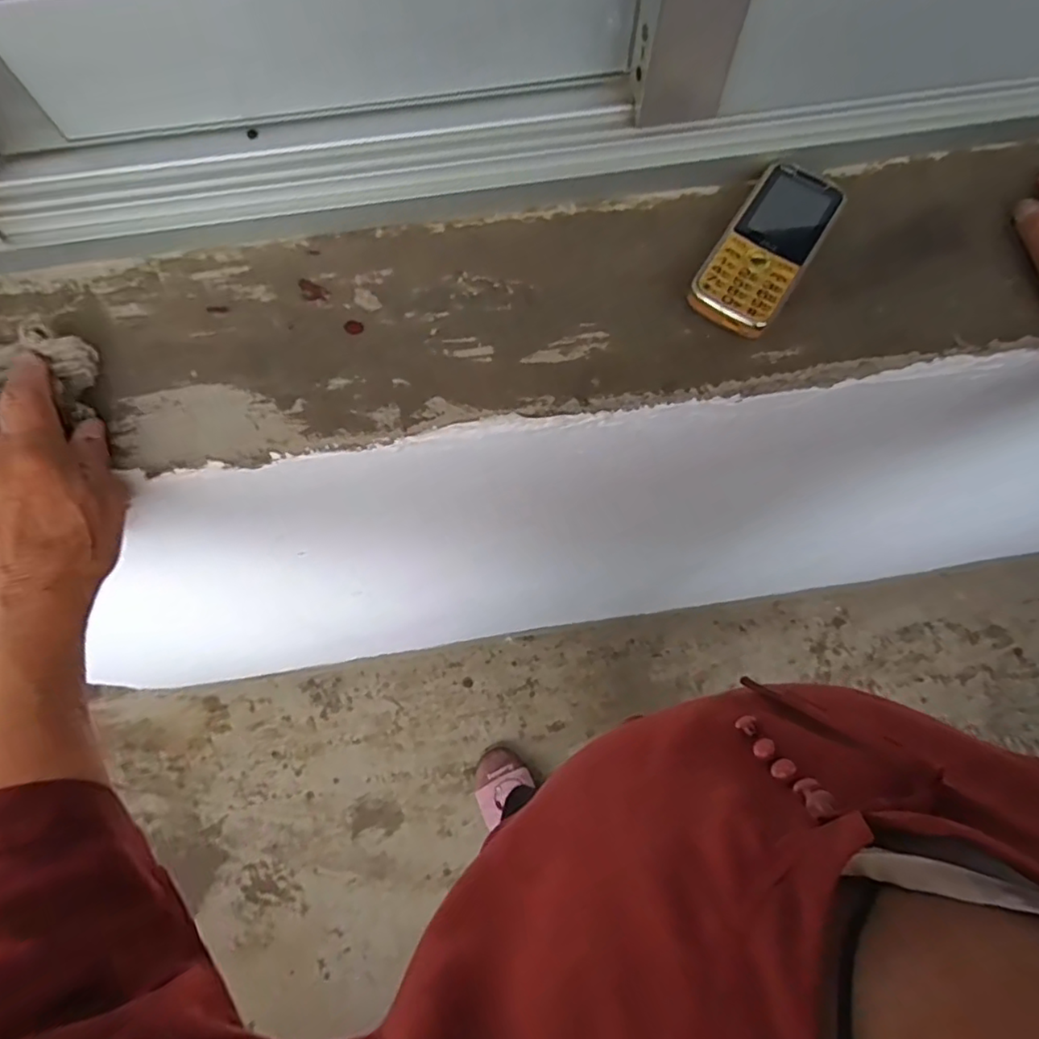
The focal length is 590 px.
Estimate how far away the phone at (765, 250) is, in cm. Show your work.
Edges: (811, 173), (716, 324)
True size across the line of sight ≈ 11.7 cm
Size in the image = sqrt((811 - 716)^2 + (324 - 173)^2) = 178 px
Depth = focal length * true size / size in the image = 590 * 11.7 / 178 = 38.8 cm
